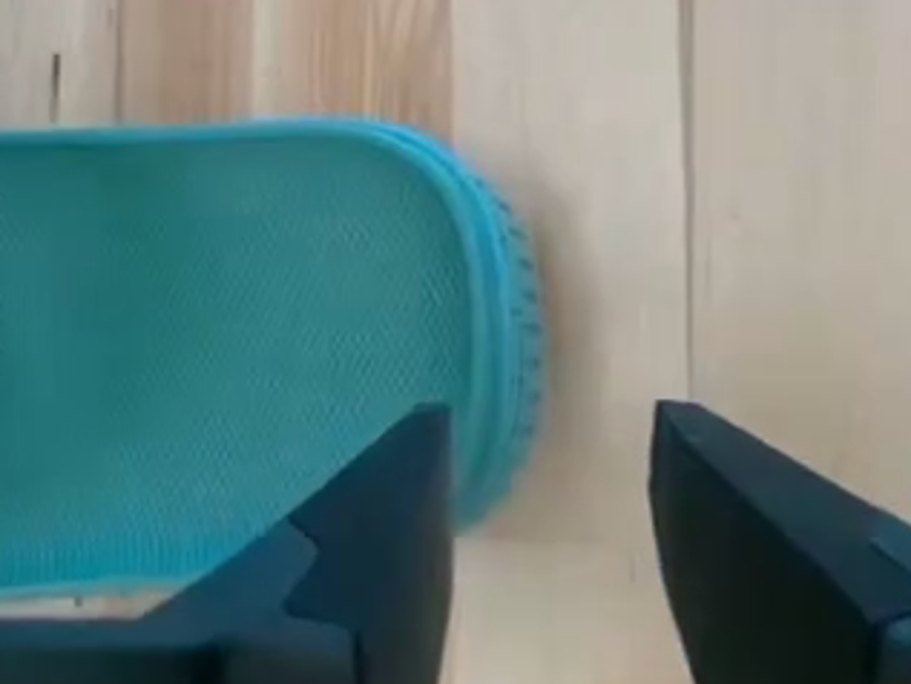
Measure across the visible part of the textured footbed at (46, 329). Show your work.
Physical size ≈ 8.8 cm
Opposite edges: (34, 592), (56, 132)
Apparent size = √((56 − 34)² + (592 − 132)²) = 461 px
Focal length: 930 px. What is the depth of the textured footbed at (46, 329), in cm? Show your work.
Distance = focal length × physical size ÷ apparent size = 930 × 8.8 ÷ 461 = 17.8 cm
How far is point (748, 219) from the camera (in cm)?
16.8
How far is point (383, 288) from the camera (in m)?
0.164
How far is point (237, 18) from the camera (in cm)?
20.4
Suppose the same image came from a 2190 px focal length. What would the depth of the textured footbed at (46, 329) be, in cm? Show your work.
Distance = focal length × physical size ÷ apparent size = 2190 × 8.8 ÷ 461 = 41.8 cm
